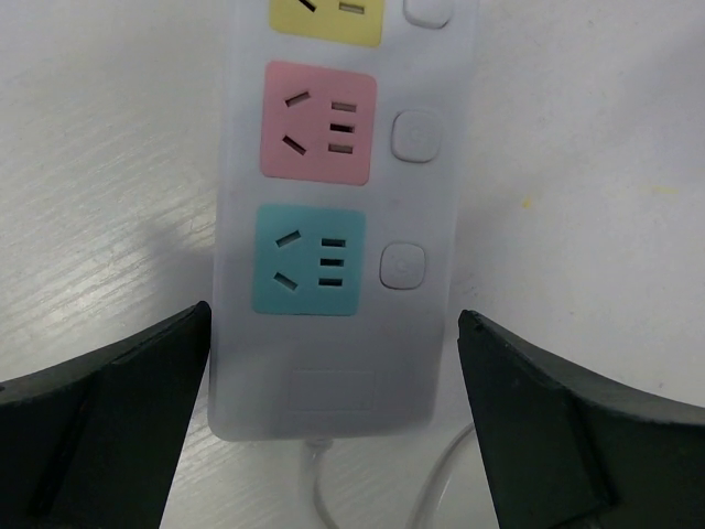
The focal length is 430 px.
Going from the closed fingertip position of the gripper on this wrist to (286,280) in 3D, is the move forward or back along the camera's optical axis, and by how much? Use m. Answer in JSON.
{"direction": "back", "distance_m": 0.021}

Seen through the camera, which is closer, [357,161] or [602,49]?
[357,161]

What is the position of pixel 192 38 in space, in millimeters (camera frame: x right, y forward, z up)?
(-54, 146, 78)

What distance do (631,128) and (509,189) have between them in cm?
6.5

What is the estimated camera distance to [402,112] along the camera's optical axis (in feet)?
0.430

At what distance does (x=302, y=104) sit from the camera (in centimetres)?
12.4

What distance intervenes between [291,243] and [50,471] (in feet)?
0.252

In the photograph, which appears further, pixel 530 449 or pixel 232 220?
pixel 232 220

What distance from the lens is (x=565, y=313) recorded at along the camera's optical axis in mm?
193

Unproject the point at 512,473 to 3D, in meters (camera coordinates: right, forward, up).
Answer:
(0.038, 0.100, -0.048)

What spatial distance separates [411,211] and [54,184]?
119 mm

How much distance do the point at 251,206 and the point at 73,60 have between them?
0.269 ft

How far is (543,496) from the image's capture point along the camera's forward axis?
8.4 cm

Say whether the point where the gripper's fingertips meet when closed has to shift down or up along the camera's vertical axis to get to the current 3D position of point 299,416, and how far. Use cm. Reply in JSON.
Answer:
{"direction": "down", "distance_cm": 2.9}

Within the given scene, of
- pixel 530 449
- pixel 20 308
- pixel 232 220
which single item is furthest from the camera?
pixel 20 308

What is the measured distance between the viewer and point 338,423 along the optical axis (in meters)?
0.139

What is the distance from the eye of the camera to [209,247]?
6.17 inches

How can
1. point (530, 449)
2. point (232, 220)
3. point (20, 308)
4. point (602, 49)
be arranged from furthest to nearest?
point (602, 49)
point (20, 308)
point (232, 220)
point (530, 449)

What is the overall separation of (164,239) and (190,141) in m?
0.036

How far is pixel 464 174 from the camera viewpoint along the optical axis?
17.4cm

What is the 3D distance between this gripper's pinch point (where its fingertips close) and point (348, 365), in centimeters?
1.9

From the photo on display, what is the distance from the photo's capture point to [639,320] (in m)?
0.202

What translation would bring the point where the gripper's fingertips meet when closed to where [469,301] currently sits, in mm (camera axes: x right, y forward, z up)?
(56, 33, 3)

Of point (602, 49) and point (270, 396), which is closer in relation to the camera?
point (270, 396)

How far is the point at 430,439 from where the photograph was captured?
0.187m

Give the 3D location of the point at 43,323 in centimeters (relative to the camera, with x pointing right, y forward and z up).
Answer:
(-10.7, 14.8, -1.9)
